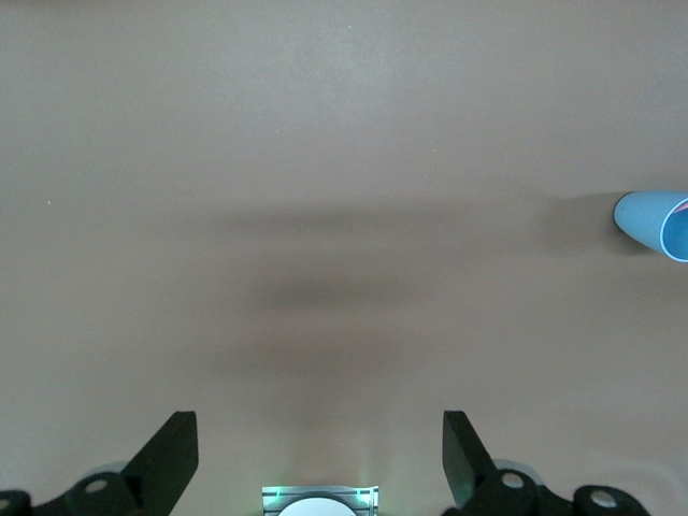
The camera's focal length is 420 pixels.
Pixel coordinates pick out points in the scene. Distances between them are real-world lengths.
Prompt: Measure how far the spot at pixel [263, 320] and the spot at pixel [253, 155] are from each other.
Response: 228 millimetres

Prompt: Distance of the spot at pixel [172, 172] relative to the spot at pixel [518, 301]?
Response: 498 millimetres

Prompt: Estimate depth: the spot at pixel [596, 102].
Response: 505 millimetres

